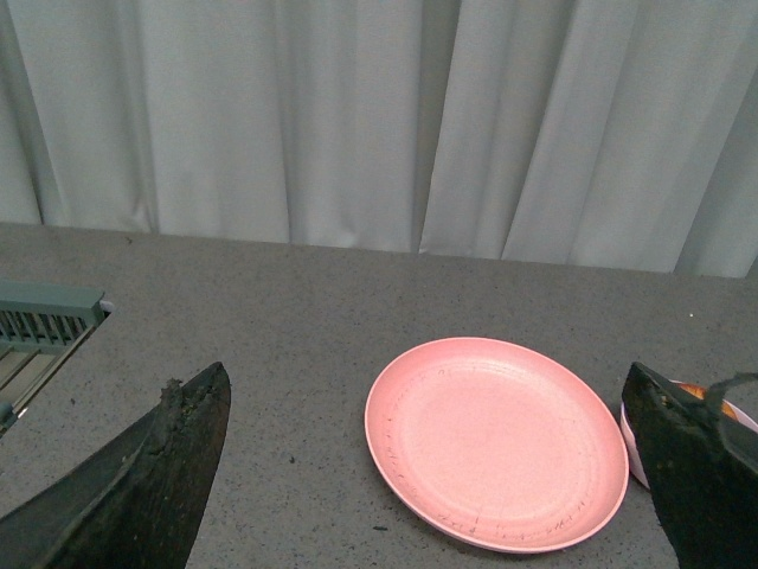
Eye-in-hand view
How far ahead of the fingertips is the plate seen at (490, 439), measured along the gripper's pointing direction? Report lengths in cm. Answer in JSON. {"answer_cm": 22.3}
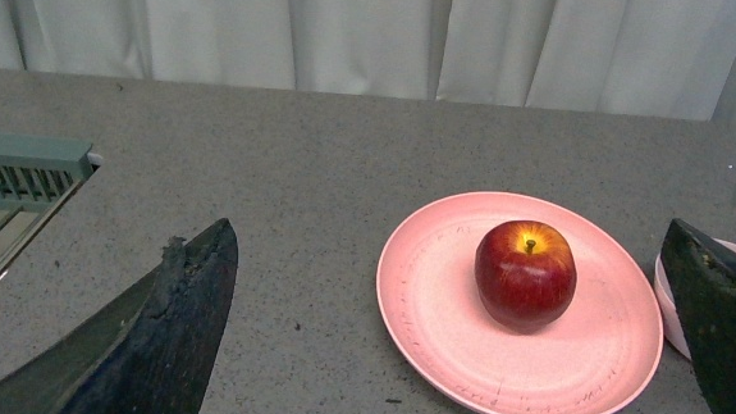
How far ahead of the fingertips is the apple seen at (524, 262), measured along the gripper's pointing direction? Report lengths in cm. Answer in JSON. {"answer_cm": 19.9}
